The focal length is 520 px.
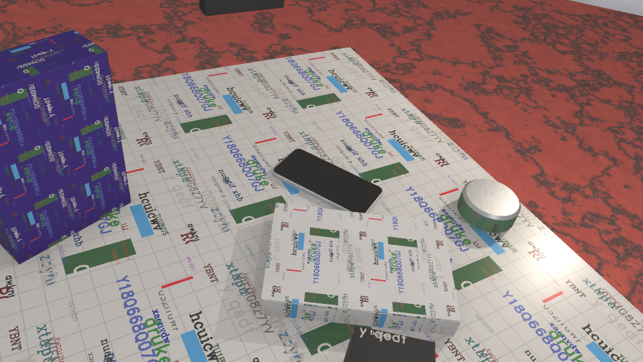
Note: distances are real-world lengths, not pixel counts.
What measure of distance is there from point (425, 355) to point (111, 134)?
1.405 ft

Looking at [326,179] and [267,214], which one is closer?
[267,214]

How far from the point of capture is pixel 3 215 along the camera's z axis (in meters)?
0.560

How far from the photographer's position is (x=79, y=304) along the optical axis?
582 mm

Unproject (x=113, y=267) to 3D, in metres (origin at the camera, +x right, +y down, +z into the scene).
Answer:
(-0.248, 0.103, 0.624)

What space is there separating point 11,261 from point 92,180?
0.130 meters

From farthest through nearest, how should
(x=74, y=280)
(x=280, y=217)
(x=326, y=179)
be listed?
(x=326, y=179) > (x=280, y=217) > (x=74, y=280)

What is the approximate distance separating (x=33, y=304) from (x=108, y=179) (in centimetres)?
16.6

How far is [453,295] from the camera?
62.2cm

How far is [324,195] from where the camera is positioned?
2.470 ft

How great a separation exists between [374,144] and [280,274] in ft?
1.116

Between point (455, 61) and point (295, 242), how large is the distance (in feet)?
7.492

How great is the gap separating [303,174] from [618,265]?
1443mm

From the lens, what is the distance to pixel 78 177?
0.613 m

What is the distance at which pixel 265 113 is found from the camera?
89.9 cm

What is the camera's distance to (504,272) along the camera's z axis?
69.7 centimetres

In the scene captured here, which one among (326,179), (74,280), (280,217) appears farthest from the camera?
(326,179)

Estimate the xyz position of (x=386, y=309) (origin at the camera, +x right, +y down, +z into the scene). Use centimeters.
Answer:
(7.4, 14.6, 59.4)

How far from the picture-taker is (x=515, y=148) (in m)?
2.190

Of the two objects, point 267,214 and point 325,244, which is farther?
point 267,214

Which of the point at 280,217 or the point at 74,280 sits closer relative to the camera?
the point at 74,280

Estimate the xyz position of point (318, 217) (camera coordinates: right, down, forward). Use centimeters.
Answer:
(-0.4, 4.8, 69.0)

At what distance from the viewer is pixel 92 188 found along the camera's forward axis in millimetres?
639
